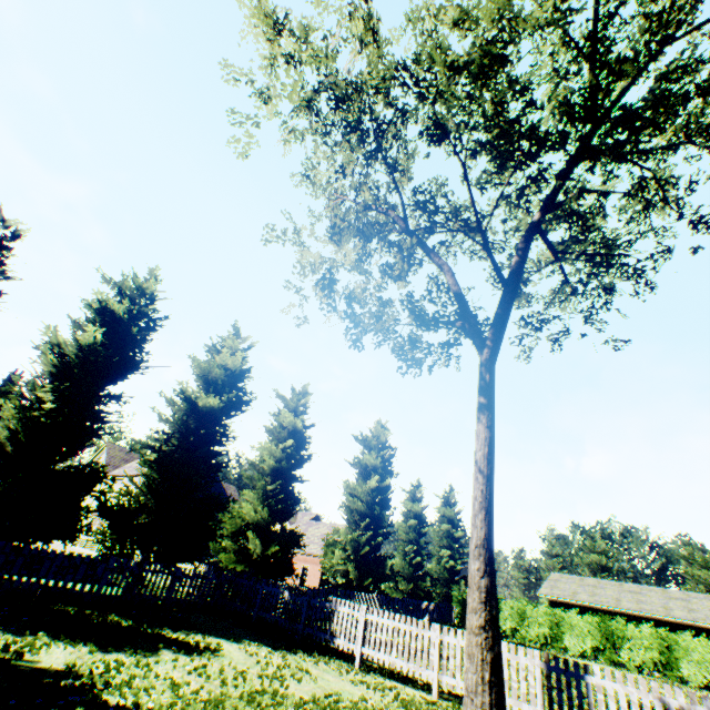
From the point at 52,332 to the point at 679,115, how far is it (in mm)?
23021

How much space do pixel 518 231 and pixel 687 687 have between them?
28054 millimetres

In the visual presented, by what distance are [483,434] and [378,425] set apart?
2010 cm

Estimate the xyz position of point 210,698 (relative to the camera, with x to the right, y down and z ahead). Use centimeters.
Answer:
(-238, 564, 584)

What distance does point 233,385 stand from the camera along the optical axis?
58.8 feet

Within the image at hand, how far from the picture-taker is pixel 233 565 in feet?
57.2

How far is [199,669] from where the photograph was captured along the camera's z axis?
7.22 meters

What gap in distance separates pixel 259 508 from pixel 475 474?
46.8 feet

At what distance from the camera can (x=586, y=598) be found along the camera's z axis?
94.8 ft

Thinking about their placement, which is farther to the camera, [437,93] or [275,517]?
[275,517]

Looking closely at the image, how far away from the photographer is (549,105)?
41.1 feet

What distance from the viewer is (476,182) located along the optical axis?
1391 centimetres

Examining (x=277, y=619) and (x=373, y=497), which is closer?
(x=277, y=619)

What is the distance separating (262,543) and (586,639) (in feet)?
82.1

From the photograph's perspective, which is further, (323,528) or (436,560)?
(323,528)

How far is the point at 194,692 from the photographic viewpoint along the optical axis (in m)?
6.02

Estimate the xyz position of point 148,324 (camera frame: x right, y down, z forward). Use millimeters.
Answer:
(-9202, -1357, 15789)

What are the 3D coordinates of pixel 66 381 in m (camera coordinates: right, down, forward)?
(-10.66, 0.96, 13.09)

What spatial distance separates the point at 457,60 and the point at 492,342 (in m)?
7.79

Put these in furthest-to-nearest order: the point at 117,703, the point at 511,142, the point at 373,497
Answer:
the point at 373,497 → the point at 511,142 → the point at 117,703

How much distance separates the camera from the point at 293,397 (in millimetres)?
23203

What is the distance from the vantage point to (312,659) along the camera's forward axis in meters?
9.98

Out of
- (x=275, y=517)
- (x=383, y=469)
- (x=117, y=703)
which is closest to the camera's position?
(x=117, y=703)
